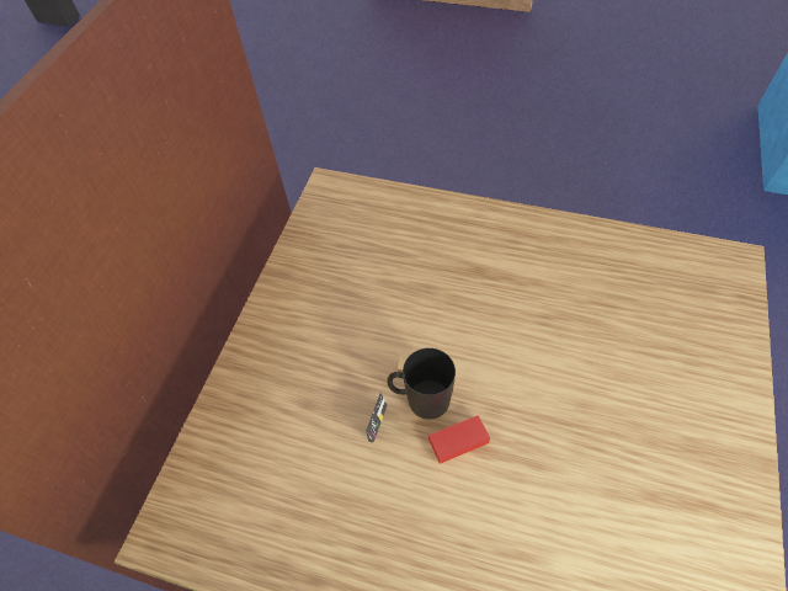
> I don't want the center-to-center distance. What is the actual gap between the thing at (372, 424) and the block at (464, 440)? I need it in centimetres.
9.0 centimetres
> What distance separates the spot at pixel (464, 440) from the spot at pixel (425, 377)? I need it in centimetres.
13.8 centimetres
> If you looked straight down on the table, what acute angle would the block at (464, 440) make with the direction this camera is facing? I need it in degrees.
72°
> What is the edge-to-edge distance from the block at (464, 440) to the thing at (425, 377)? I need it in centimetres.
3.0 centimetres
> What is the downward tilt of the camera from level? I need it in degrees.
56°
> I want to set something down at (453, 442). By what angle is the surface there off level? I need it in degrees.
0°
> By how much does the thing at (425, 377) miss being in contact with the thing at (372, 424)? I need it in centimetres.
1.6 centimetres
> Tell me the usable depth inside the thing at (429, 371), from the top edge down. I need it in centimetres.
11.3 centimetres
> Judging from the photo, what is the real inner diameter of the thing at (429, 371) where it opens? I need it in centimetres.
8.5 centimetres
